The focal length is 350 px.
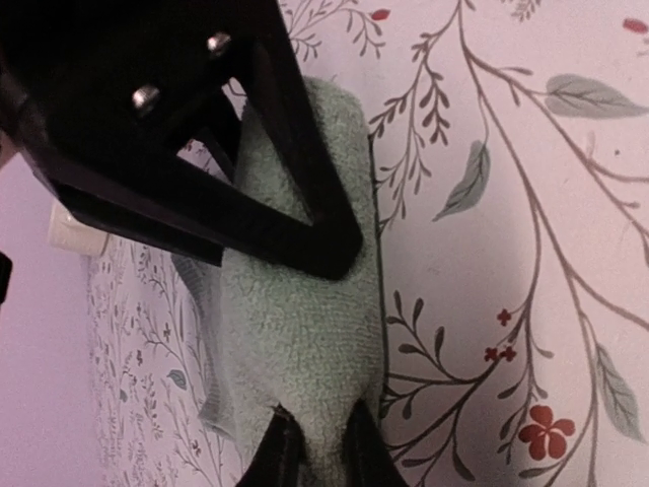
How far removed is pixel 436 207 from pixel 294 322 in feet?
0.19

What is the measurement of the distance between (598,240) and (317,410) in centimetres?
8.2

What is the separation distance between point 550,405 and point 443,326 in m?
0.04

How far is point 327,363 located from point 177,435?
0.666 feet

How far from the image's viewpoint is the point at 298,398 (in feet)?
0.25

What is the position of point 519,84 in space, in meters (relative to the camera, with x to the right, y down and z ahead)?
(0.061, -0.047, 0.087)

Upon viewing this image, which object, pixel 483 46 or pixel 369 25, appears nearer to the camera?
pixel 483 46

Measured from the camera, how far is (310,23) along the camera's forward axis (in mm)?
164

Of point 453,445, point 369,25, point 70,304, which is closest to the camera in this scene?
point 453,445

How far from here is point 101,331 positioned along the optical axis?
40.3 cm

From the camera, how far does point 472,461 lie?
82 mm

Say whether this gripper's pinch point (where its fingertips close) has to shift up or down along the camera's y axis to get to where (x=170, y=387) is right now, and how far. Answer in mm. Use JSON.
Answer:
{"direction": "down", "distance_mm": 57}

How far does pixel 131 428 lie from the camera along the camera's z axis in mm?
292

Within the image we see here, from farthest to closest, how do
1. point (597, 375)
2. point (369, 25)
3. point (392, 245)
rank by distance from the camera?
point (369, 25) → point (392, 245) → point (597, 375)

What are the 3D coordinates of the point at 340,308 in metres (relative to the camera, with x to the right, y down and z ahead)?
(0.005, 0.018, 0.085)

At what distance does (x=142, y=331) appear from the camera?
0.27 metres

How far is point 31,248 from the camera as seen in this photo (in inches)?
17.50

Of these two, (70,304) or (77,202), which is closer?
(77,202)

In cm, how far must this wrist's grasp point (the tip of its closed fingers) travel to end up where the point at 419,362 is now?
3.3

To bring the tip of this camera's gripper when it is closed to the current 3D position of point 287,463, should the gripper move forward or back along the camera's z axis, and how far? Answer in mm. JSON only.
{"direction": "back", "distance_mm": 32}

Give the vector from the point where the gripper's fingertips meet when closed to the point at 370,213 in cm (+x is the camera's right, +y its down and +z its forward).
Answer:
(1.5, -6.0, 1.7)

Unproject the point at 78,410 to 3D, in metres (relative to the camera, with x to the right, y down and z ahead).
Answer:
(-0.419, 0.295, 0.443)

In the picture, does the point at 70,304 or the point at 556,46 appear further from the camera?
the point at 70,304

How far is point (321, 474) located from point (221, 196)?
0.223ft

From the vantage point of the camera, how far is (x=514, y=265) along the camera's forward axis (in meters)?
0.09

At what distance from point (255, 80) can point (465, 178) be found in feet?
0.22

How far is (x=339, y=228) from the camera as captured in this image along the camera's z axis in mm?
89
